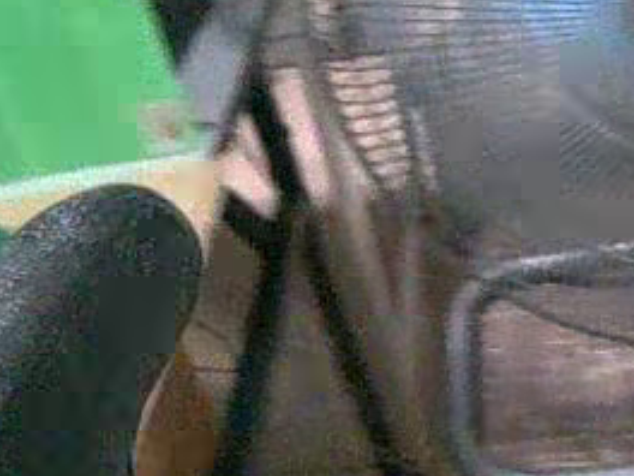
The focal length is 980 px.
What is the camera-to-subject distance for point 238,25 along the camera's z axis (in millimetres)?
554

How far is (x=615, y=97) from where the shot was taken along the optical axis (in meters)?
0.438

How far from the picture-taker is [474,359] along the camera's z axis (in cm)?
66.5

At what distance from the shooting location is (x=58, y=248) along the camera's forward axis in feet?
0.272

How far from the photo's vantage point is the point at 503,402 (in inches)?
25.05

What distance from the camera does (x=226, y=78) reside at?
49.9cm

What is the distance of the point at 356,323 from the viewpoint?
906 millimetres

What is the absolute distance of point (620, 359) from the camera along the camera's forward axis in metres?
0.624
